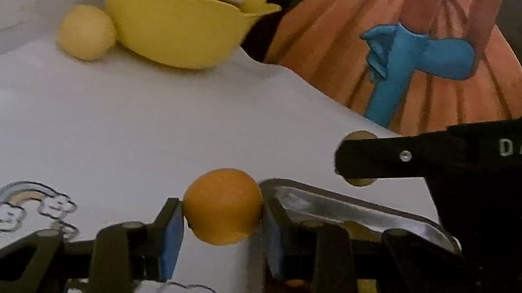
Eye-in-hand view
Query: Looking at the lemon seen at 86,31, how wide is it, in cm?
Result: roughly 5.6 cm
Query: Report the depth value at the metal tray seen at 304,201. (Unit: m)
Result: roughly 0.307 m
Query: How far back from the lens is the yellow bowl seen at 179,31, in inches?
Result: roughly 15.3 in
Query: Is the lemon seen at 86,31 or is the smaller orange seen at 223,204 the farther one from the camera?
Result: the lemon
